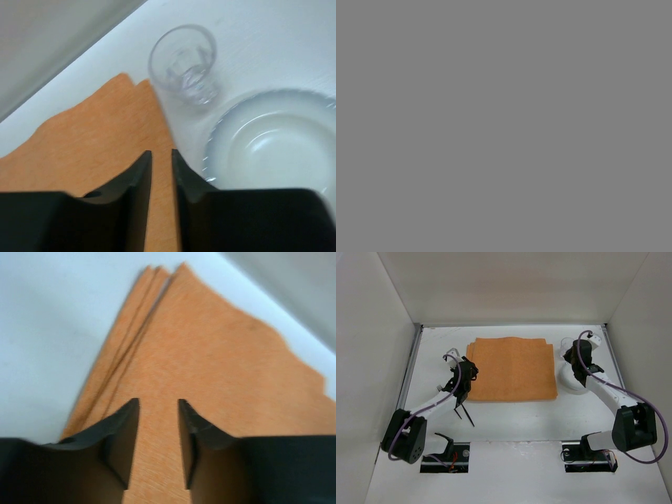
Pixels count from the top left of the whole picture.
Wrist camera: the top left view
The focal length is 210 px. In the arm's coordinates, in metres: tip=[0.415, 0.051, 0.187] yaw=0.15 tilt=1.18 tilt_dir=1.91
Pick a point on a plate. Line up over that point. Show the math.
Plate: pixel (273, 147)
Spot straight below the gripper: (212, 167)
Error right in the image ≈ 0.079 m
Error up in the image ≈ 0.021 m
Image right, in the arm's axes = (cos(yaw), sin(yaw)) = (cos(0.15), sin(0.15)) = (0.989, 0.149)
Image up, in the arm's axes = (-sin(yaw), cos(yaw)) = (-0.149, 0.989)
Move = error right × image right + error up × image up = 0.079 × (0.989, 0.149) + 0.021 × (-0.149, 0.989) = (0.075, 0.033) m
Goal = tip + move = (0.415, 0.051) + (0.075, 0.033) = (0.490, 0.084) m
Length of the move = √(0.075² + 0.033²) = 0.082 m
Already lined up (within 0.02 m)? 0.082 ≥ 0.02, so no
